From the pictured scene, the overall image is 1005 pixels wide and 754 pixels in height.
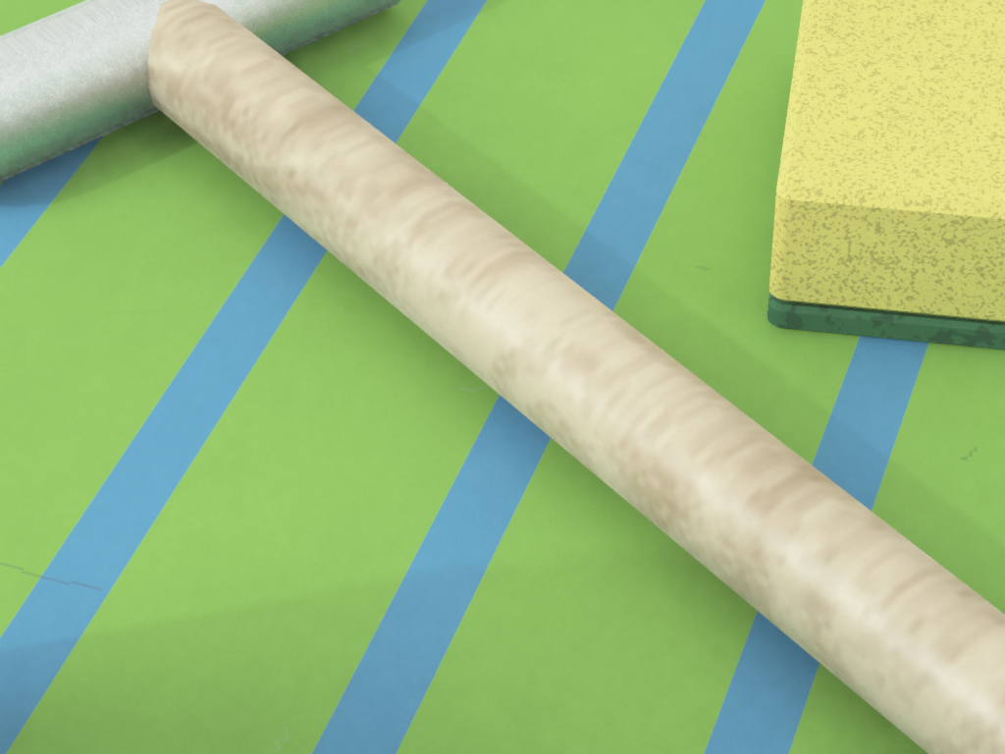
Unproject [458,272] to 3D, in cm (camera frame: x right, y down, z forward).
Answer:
(-0.8, -1.9, 45.0)

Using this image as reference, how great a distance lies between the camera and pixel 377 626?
1.370 ft

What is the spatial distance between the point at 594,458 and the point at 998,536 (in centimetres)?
7.2

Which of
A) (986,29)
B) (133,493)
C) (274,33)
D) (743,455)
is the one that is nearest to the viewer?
(743,455)

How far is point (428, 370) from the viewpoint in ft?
1.528

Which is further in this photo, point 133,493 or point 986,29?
point 986,29

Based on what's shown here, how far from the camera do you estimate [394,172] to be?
0.469 m

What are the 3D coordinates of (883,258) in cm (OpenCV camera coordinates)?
(7.0, -2.2, 45.6)

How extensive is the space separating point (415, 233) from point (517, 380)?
1.50 inches

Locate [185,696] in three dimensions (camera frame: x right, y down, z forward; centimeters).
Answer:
(-5.2, 5.3, 40.7)

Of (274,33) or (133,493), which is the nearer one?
(133,493)

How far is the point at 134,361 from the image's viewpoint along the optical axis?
46.9cm

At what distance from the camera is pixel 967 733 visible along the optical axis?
1.228ft

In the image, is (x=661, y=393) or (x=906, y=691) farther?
(x=661, y=393)

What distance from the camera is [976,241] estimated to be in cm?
45.0

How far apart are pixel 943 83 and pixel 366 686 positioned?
0.165 meters

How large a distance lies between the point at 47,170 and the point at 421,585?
144 millimetres

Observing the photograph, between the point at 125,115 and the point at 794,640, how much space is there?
194mm

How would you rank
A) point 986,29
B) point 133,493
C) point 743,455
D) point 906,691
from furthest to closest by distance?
point 986,29, point 133,493, point 743,455, point 906,691

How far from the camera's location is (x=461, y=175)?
0.510 metres

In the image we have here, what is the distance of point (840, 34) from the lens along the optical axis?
1.596 ft

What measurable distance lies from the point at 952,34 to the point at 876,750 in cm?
15.8

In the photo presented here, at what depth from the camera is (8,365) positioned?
1.537ft
